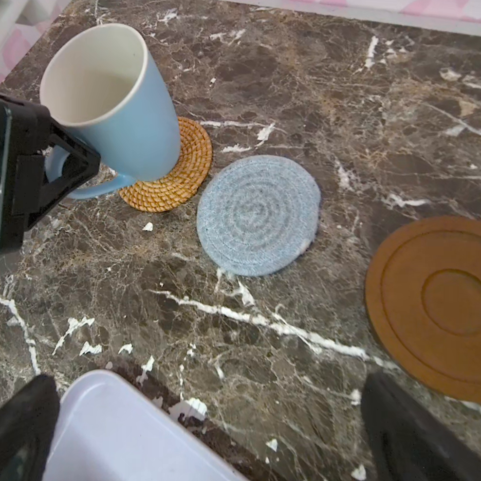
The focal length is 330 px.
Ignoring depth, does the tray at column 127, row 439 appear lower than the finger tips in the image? Yes.
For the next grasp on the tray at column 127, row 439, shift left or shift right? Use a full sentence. Relative to the gripper, the tray at column 127, row 439 is on the left.
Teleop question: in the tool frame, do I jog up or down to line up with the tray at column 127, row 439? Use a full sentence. In the gripper's frame, the vertical direction toward the tray at column 127, row 439 is down.
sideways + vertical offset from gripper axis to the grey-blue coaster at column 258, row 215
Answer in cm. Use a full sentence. To center the grey-blue coaster at column 258, row 215 on the tool axis, the gripper moves 4.8 centimetres to the right and 4.8 centimetres down.
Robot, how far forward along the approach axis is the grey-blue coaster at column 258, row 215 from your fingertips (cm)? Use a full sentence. The fingertips would draw even with the grey-blue coaster at column 258, row 215 after a forward move of 18.4 centimetres.
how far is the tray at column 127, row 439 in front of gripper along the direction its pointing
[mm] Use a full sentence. Moving straight along its axis, the tool tip reaches the level of the tray at column 127, row 439 after 81 millimetres.
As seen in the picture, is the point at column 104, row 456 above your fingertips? No.
